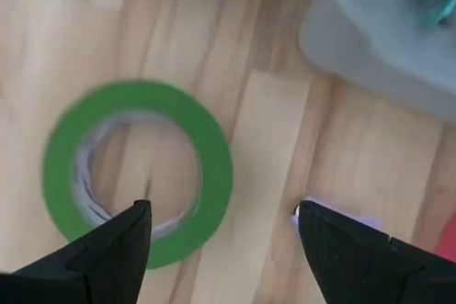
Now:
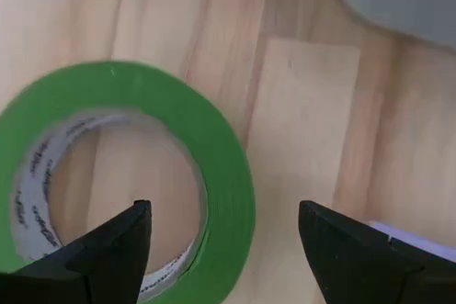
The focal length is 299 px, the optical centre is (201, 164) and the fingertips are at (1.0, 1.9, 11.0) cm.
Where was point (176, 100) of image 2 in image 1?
[188, 109]
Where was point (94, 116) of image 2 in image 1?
[127, 116]
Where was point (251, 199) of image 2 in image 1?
[231, 179]
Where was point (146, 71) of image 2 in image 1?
[167, 89]
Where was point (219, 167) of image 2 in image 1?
[213, 154]
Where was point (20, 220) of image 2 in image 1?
[76, 182]
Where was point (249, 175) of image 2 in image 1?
[231, 164]
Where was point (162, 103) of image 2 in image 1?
[178, 111]
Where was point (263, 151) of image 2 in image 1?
[241, 145]
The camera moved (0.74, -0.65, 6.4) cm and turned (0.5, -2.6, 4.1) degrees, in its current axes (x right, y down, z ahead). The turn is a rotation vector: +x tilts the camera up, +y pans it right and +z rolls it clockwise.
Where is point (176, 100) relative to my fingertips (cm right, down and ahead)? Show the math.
Same point in image 1: (188, 109)
Lens distortion: small
Without the rotation = (188, 109) rotated by (-0.5, 2.6, -4.1) degrees = (198, 112)
Shift in x = 198 − 176 = 22 px
Pixels from centre = 198 − 201 = -3 px
Depth = (focal length × move right − pixels from centre × move ahead) ÷ shift = (299 × 0.74 − (-3) × 6.4) ÷ 22 = (221.26 − (-19.2)) ÷ 22 = 240.46 ÷ 22 = 10.9 cm
Right of the camera = (x − centre x) × depth ÷ focal length = (176 − 201) × 10.9 ÷ 299 = -0.9 cm
Down from the camera = (y − centre y) × depth ÷ focal length = (100 − 164) × 10.9 ÷ 299 = -2.3 cm
From the fingertips = (right, down, depth) − fingertips = (-0.9, -2.3, 10.9) − (1.0, 1.9, 11.0) = (-1.9, -4.2, -0.1) cm
Between the fingers? no
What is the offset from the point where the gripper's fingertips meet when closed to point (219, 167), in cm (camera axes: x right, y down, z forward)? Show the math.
Same point in image 1: (213, 154)
Lens distortion: small
Without the rotation = (213, 154) rotated by (-0.5, 2.6, -4.1) degrees = (226, 155)
Shift in y = 155 − 167 = -12 px
Pixels from centre = 155 − 164 = -9 px
Depth = (focal length × move down − pixels from centre × move ahead) ÷ shift = (299 × (-0.65) − (-9) × 6.4) ÷ (-12) = (-194.35 − (-57.6)) ÷ (-12) = -136.75 ÷ (-12) = 11.4 cm
Right of the camera = (x − centre x) × depth ÷ focal length = (219 − 201) × 11.4 ÷ 299 = 0.7 cm
Down from the camera = (y − centre y) × depth ÷ focal length = (167 − 164) × 11.4 ÷ 299 = 0.1 cm
From the fingertips = (right, down, depth) − fingertips = (0.7, 0.1, 11.4) − (1.0, 1.9, 11.0) = (-0.3, -1.8, 0.4) cm
Between the fingers? maybe
